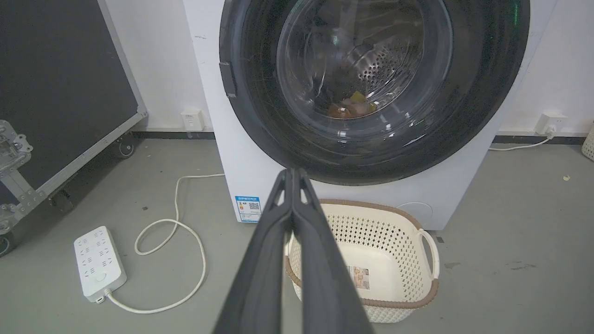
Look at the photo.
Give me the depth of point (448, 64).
38.8 centimeters
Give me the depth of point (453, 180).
53.9 centimeters
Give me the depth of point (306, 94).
47.9 centimeters
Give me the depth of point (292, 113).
48.2 centimeters
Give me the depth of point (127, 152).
109.4 centimeters
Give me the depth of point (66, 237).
71.9 centimeters
